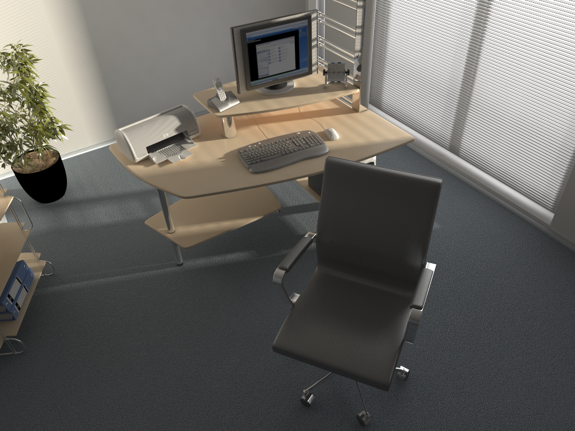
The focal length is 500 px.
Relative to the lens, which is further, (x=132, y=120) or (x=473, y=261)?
(x=132, y=120)

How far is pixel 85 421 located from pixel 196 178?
4.23 ft

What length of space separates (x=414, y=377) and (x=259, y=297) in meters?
0.96

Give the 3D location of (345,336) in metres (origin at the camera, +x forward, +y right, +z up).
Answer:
(2.01, 0.23, -0.49)

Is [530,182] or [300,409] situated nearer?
[300,409]

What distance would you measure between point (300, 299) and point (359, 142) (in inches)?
40.7

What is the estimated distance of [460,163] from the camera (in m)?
3.76

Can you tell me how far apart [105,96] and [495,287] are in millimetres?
3243

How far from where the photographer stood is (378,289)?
226 cm

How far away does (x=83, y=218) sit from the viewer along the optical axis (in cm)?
353

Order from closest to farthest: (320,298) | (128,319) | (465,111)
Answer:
(320,298), (128,319), (465,111)

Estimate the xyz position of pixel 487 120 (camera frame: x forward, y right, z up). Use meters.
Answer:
(3.39, 1.36, 0.65)

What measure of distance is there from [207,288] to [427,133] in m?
2.16

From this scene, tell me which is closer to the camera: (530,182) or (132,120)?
(530,182)

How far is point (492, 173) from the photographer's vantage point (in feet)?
11.6

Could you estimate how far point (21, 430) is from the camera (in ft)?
7.68

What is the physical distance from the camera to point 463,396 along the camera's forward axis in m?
2.38

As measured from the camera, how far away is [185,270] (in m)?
3.09

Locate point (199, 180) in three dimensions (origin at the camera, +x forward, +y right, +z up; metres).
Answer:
(2.56, -0.45, 0.18)

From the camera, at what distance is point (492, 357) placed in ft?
8.31

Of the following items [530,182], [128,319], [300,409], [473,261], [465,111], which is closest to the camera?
[300,409]

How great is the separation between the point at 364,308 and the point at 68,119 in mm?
3024

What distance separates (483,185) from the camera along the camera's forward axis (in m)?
3.55
